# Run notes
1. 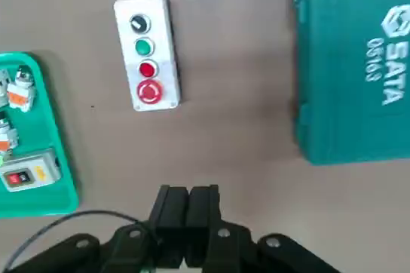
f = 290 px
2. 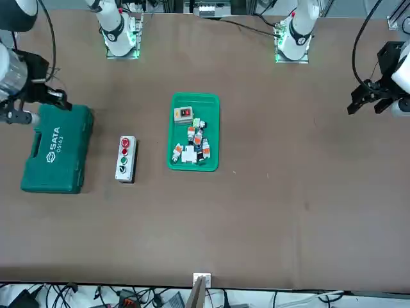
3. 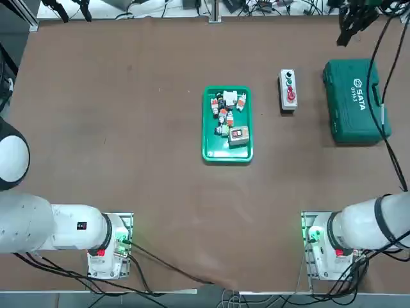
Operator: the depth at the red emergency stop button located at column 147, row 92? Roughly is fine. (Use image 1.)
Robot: About 44 cm
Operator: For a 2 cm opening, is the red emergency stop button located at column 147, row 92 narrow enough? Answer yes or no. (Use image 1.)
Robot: No
